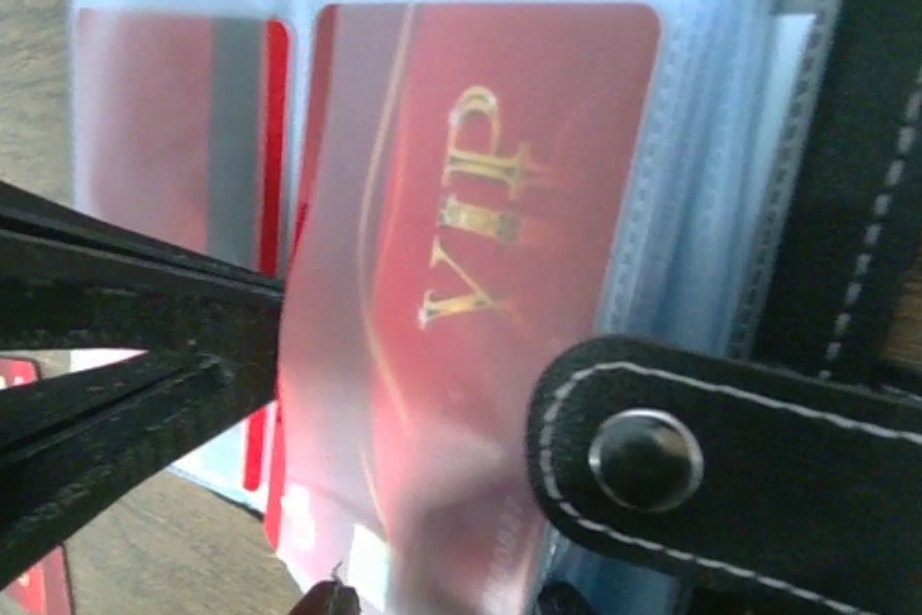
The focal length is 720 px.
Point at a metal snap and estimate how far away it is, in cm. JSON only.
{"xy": [645, 454], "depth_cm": 6.5}
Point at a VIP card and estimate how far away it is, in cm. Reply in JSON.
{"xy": [473, 289], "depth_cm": 8.8}
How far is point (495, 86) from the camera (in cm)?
8.2
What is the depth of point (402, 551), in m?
0.10
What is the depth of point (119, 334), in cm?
9.8
